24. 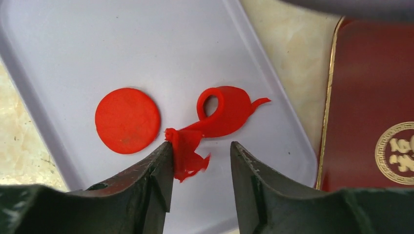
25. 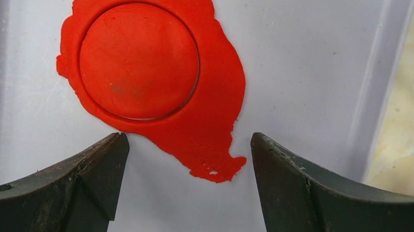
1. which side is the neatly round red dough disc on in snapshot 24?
Left
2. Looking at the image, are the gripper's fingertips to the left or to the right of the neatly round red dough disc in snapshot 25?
Right
